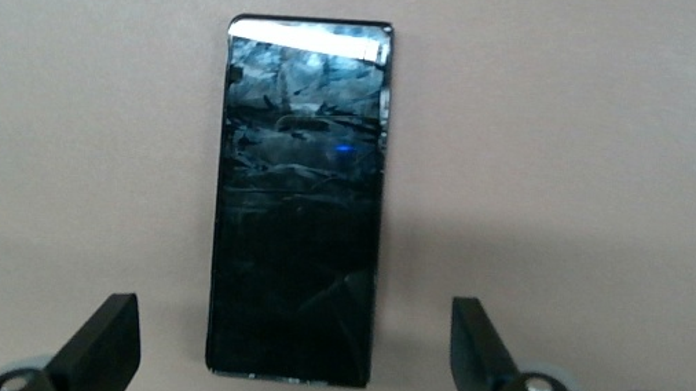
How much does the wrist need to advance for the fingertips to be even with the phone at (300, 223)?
62mm

